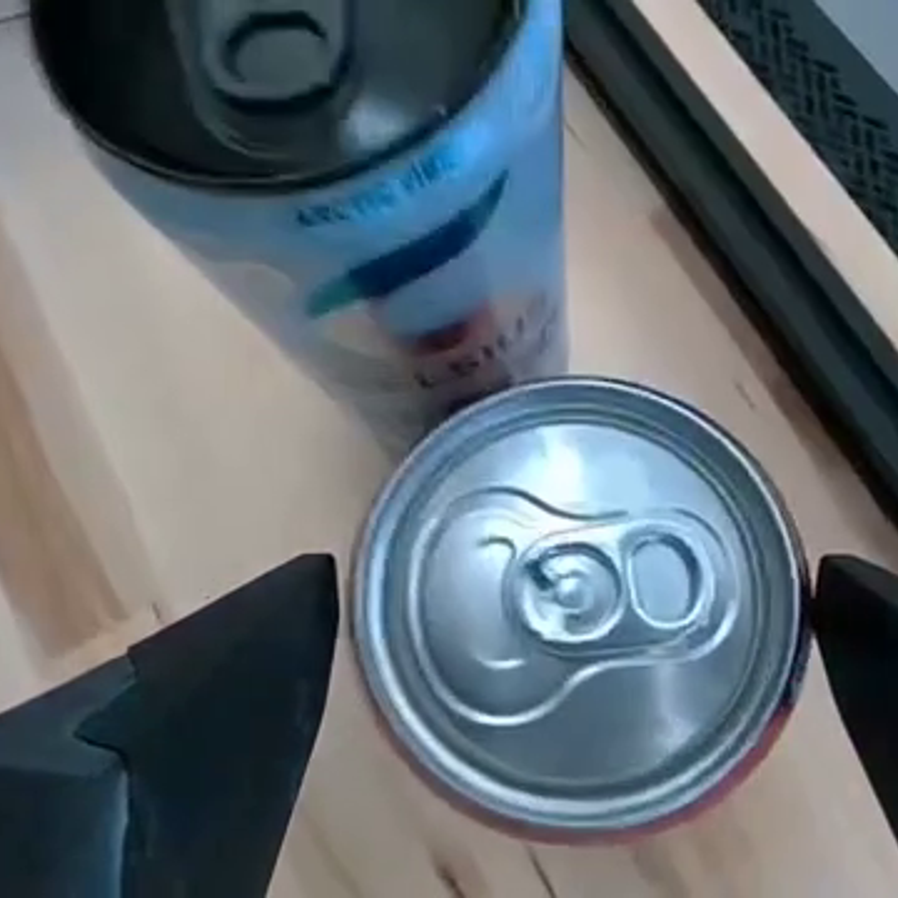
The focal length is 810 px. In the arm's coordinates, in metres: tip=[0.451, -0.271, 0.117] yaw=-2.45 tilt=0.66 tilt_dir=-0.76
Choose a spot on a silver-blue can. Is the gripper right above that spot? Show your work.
Silver-blue can: at (342, 185)
Where the gripper would land: (579, 592)
Offset right in the picture ≈ -0.021 m
Offset up in the picture ≈ 0.032 m
Picture right, in the arm's axes = (cos(yaw), sin(yaw)) = (cos(-2.45), sin(-2.45)) = (-0.770, -0.638)
Picture up, in the arm's axes = (-sin(yaw), cos(yaw)) = (0.638, -0.770)
Move = offset right * picture right + offset up * picture up = -0.021 * (-0.770, -0.638) + 0.032 * (0.638, -0.770) = (0.037, -0.011) m
Target = tip + move = (0.451, -0.271) + (0.037, -0.011) = (0.488, -0.282) m
Distance to move = sqrt(0.037^2 + (-0.011)^2) = 0.039 m
Lined up (within 0.02 m)? 0.039 >= 0.02, so no
